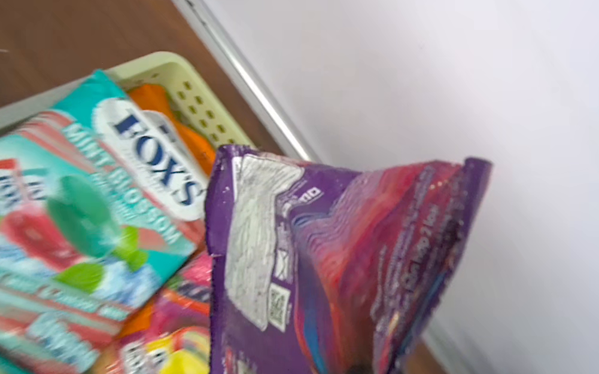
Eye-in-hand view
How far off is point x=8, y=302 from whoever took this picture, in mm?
261 millimeters.
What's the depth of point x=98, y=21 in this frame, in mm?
464 millimeters.
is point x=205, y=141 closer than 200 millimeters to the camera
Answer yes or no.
No.
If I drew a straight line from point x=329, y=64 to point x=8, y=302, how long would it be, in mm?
300 millimeters.
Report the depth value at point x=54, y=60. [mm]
423 millimeters.
